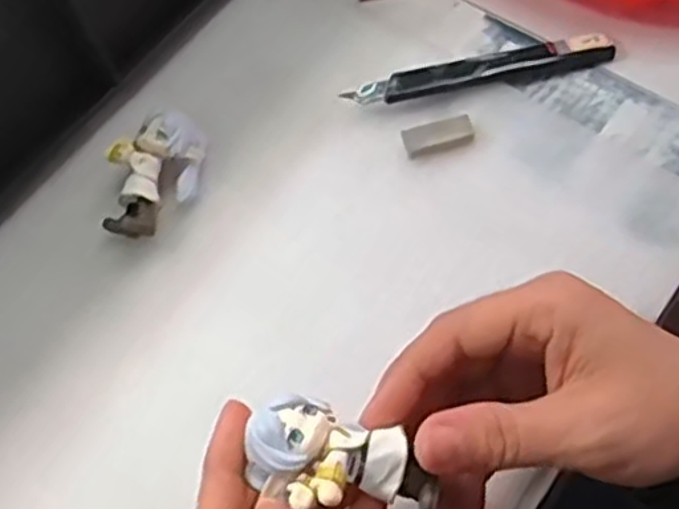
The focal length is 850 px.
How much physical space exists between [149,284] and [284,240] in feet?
0.208

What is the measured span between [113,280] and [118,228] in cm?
2.3

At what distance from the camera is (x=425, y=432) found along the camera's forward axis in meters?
0.264

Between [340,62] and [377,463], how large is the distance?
228 mm

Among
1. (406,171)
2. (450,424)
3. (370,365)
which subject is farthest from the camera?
(406,171)

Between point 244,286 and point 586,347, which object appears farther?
point 244,286

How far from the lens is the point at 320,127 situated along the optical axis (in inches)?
16.26

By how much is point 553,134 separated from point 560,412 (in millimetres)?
178

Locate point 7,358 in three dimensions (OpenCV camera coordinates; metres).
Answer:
(-0.144, 0.044, 0.385)

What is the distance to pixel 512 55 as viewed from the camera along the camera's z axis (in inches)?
16.53

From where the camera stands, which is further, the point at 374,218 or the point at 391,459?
the point at 374,218

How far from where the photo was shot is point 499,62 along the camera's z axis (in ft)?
1.372

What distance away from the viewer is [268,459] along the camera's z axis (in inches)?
10.70

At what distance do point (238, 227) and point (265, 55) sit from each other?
0.328 feet

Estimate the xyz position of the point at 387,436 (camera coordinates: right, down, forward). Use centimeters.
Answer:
(1.6, 5.6, 27.5)

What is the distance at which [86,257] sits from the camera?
0.399 meters

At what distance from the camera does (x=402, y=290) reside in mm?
375

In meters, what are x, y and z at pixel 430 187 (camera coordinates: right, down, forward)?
(0.043, -0.032, 0.394)

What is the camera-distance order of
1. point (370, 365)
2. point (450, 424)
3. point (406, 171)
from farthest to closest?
point (406, 171)
point (370, 365)
point (450, 424)

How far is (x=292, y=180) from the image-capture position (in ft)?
1.326

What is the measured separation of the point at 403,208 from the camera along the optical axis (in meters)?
0.391

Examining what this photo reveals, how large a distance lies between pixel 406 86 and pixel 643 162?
11.9cm
